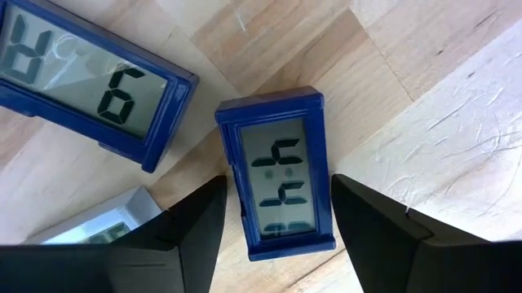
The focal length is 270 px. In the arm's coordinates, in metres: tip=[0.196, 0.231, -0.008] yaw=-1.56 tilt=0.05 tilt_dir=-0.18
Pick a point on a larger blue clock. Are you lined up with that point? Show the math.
Larger blue clock: at (90, 77)
Spot straight below the gripper: (285, 191)
Error right in the picture ≈ -0.065 m
Error up in the picture ≈ 0.046 m
Picture right, in the arm's axes = (cos(yaw), sin(yaw)) = (cos(-1.56), sin(-1.56)) = (0.011, -1.000)
Picture up, in the arm's axes = (-sin(yaw), cos(yaw)) = (1.000, 0.011)
Move = error right × picture right + error up × picture up = -0.065 × (0.011, -1.000) + 0.046 × (1.000, 0.011) = (0.045, 0.066) m
Goal = tip + move = (0.196, 0.231) + (0.045, 0.066) = (0.241, 0.297) m
Length of the move = √(0.045² + 0.066²) = 0.080 m
Lined up (within 0.02 m)? 0.080 ≥ 0.02, so no
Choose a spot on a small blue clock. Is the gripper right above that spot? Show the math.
Small blue clock: at (280, 176)
Spot straight below the gripper: (285, 191)
Error right in the picture ≈ -0.003 m
Error up in the picture ≈ 0.011 m
Picture right, in the arm's axes = (cos(yaw), sin(yaw)) = (cos(-1.56), sin(-1.56)) = (0.011, -1.000)
Picture up, in the arm's axes = (-sin(yaw), cos(yaw)) = (1.000, 0.011)
Move = error right × picture right + error up × picture up = -0.003 × (0.011, -1.000) + 0.011 × (1.000, 0.011) = (0.011, 0.003) m
Goal = tip + move = (0.196, 0.231) + (0.011, 0.003) = (0.207, 0.234) m
Length of the move = √(0.011² + 0.003²) = 0.011 m
Lined up (within 0.02 m)? 0.011 < 0.02, so yes
